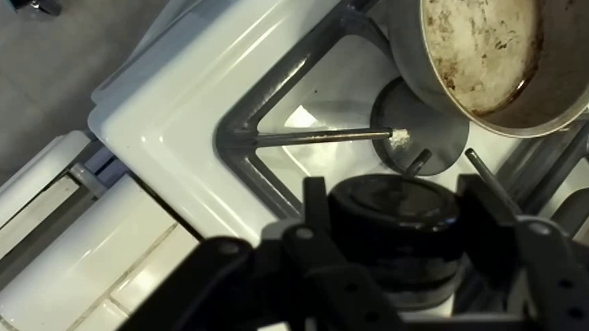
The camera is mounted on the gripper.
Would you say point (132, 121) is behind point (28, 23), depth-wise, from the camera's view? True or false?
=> false
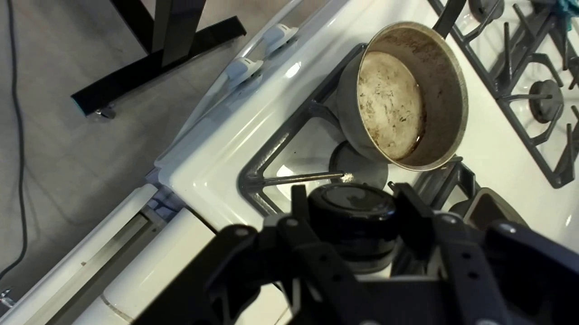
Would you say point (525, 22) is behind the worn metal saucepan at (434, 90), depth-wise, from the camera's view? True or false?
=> true
